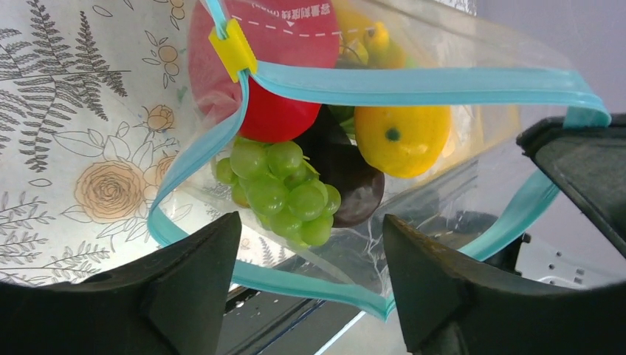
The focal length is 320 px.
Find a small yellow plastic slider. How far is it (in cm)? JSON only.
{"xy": [233, 49], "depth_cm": 10.5}
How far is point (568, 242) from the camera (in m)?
0.610
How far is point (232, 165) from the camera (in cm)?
15.9
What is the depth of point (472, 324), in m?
0.065
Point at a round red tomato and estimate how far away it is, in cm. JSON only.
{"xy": [273, 111], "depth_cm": 13.8}
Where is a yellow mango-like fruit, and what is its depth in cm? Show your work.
Position in the image: (402, 129)
Opposite edges: (357, 142), (446, 142)
Size in pixels = 446 - 357 = 89 px
Physical size ~ 4.6 cm
Depth = focal length * physical size / size in pixels = 320 * 4.6 / 89 = 16.5 cm
